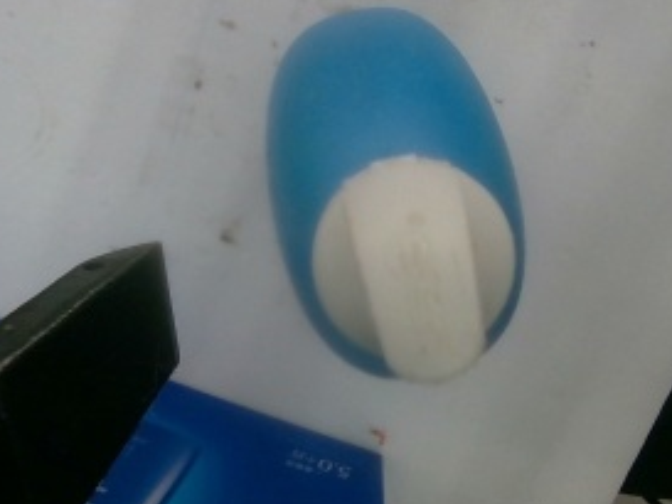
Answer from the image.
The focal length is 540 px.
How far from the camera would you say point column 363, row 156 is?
9.5 cm

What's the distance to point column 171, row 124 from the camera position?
26.8 cm

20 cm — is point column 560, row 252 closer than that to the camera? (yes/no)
no

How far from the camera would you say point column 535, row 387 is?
28.6 cm

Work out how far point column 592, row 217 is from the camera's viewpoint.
26.5 cm

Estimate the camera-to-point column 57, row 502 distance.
7.0 cm

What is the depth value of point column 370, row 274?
7.8 cm

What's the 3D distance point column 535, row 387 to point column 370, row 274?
24.3 cm

